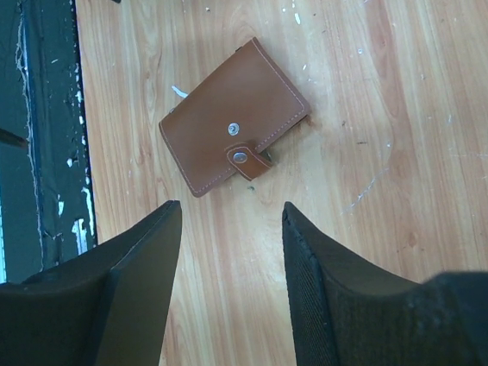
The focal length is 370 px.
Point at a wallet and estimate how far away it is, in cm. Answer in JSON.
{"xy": [245, 105], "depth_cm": 26.5}
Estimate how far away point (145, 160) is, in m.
0.323
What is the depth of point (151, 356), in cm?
10.5
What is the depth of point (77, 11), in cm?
36.1
